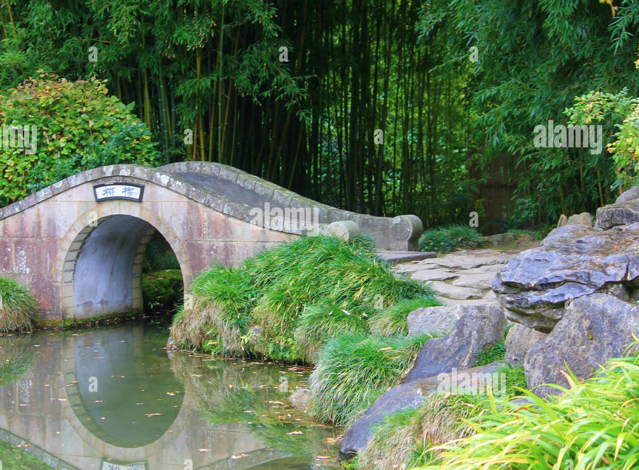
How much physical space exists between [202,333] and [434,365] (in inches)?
130

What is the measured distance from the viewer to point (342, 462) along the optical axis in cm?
449

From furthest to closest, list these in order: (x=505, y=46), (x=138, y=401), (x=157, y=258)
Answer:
(x=157, y=258), (x=505, y=46), (x=138, y=401)

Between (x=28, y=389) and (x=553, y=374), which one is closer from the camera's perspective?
(x=553, y=374)

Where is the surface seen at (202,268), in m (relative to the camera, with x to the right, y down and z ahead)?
(-1.34, 0.38, 8.31)

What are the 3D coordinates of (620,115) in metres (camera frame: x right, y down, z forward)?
(1.89, -0.75, 4.70)

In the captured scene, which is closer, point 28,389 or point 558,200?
point 28,389

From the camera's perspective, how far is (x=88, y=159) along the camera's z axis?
355 inches

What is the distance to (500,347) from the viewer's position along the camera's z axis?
503 cm

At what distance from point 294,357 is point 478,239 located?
3278mm

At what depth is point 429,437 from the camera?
12.8 feet

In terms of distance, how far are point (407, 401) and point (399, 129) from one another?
377 inches

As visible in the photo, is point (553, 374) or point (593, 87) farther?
point (593, 87)

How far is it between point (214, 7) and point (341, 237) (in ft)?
12.0

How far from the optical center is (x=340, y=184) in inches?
500

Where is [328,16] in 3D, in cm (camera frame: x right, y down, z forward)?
(13, -340, 1144)

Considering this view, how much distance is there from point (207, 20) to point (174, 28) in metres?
0.51

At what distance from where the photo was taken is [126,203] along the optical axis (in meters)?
8.46

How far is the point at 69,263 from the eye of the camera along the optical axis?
8840mm

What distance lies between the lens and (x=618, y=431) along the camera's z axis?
2.52 metres

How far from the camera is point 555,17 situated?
6.28 metres

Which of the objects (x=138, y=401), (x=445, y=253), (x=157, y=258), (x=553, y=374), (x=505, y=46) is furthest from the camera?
(x=157, y=258)

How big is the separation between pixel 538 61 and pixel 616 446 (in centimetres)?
549
